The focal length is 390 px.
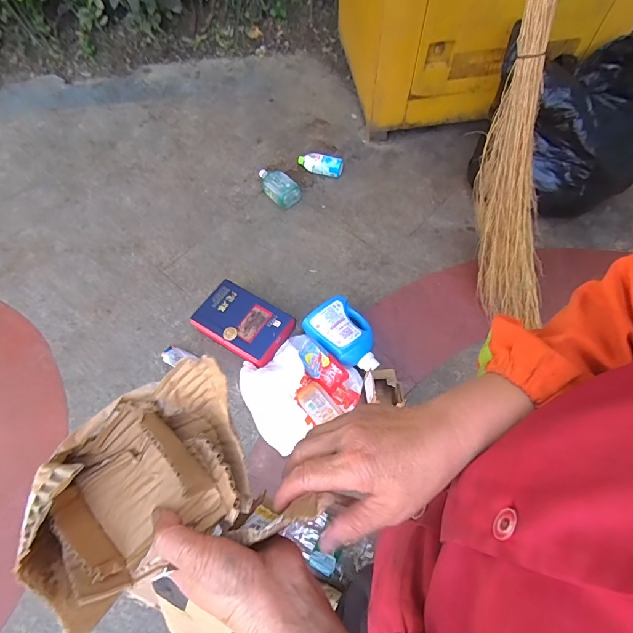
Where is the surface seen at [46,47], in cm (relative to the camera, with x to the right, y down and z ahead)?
(-146.3, -145.6, 212.4)

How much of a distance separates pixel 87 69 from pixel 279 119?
113.8 centimetres

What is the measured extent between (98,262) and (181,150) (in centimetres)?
64.8

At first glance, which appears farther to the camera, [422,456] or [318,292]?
[318,292]

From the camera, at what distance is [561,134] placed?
140.5 cm

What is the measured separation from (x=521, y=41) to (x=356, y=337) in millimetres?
921

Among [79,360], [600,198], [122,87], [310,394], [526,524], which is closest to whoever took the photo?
[526,524]

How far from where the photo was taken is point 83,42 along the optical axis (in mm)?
2065

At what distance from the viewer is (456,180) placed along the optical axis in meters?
1.692

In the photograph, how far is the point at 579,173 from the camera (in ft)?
4.725

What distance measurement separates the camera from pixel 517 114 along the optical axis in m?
1.070

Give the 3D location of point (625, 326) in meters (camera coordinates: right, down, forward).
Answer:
(0.214, 0.007, 0.272)

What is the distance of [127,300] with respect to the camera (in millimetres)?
1438

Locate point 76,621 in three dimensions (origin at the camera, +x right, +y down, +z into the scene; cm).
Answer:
(-15.2, 19.2, 24.7)

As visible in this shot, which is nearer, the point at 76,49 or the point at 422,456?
the point at 422,456

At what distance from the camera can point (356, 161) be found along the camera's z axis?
1.728 m

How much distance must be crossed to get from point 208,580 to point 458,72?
1819 mm

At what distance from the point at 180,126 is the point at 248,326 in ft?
3.645

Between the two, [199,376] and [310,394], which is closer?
[199,376]

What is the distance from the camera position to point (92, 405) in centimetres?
124.9

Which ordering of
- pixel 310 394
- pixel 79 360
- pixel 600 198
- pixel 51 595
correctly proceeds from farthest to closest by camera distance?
pixel 600 198 → pixel 79 360 → pixel 310 394 → pixel 51 595

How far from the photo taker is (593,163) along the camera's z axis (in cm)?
138.8

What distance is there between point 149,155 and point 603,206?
197.6 centimetres
